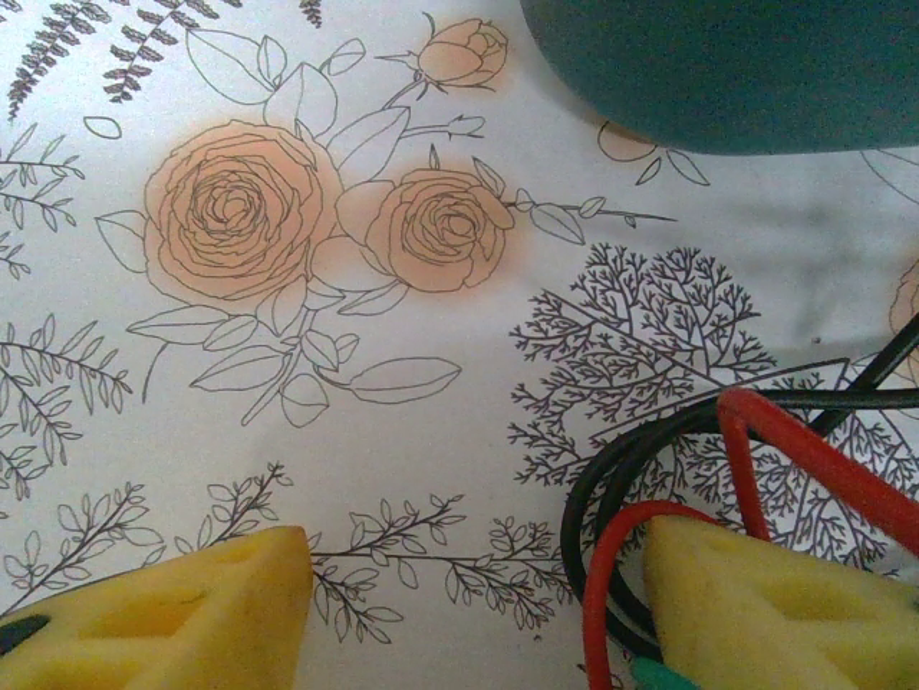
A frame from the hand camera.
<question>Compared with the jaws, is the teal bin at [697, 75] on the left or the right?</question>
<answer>right</answer>
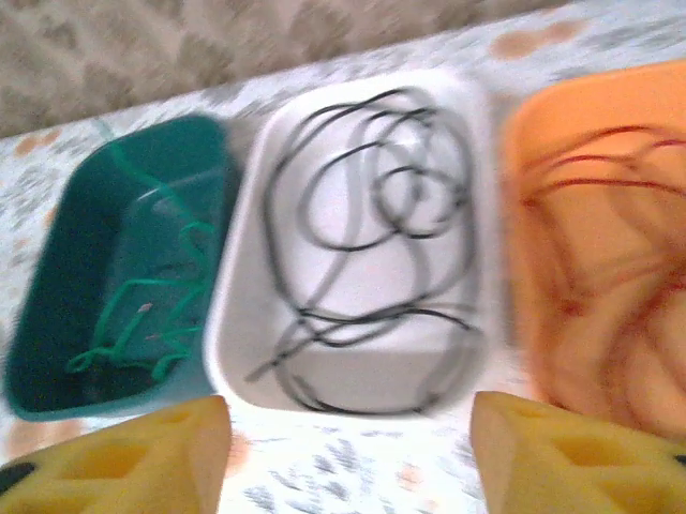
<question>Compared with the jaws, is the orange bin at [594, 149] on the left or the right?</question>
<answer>right</answer>
